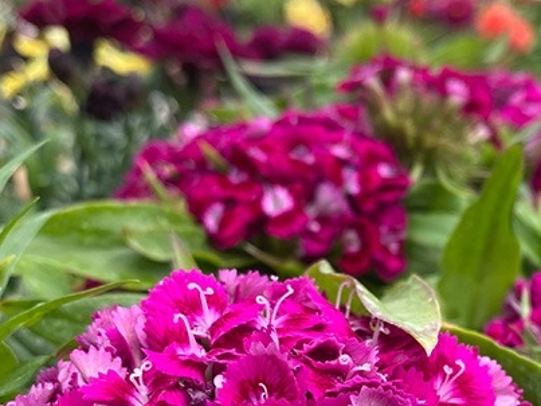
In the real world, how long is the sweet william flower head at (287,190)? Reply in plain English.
The longest measurement of the sweet william flower head at (287,190) is around 7.1 centimetres.

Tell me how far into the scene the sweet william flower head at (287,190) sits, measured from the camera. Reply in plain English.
The sweet william flower head at (287,190) is at a depth of 36.5 centimetres.

